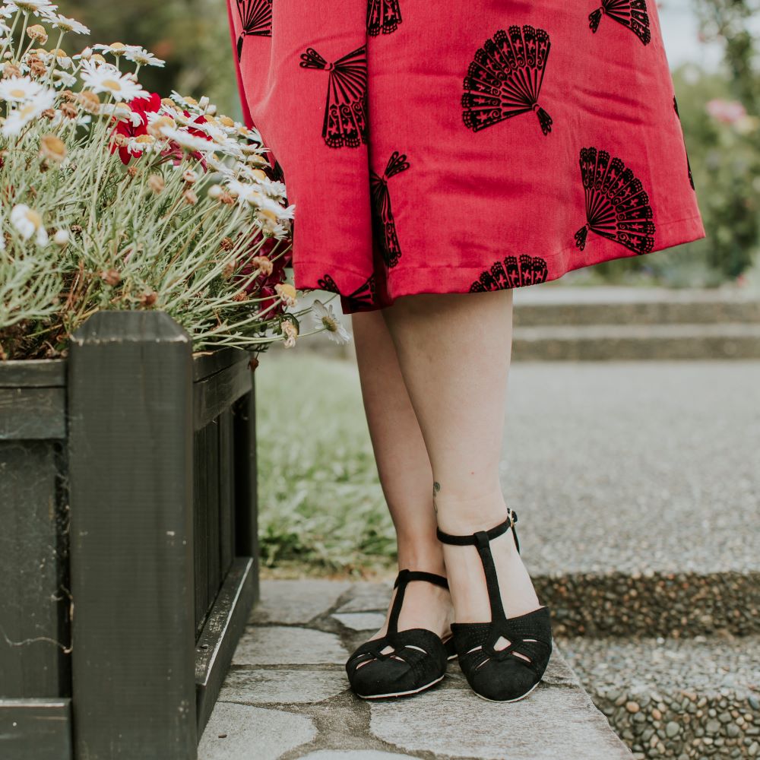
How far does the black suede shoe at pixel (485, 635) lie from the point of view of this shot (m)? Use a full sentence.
The range from the camera to the black suede shoe at pixel (485, 635) is 1.31 m.
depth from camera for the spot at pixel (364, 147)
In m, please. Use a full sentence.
The depth of the spot at pixel (364, 147) is 1.25 m.
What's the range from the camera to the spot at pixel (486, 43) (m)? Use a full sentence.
From the lens, the spot at pixel (486, 43) is about 1.24 m away.
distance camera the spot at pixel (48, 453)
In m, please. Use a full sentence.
The spot at pixel (48, 453) lies at roughly 1.11 m from the camera.
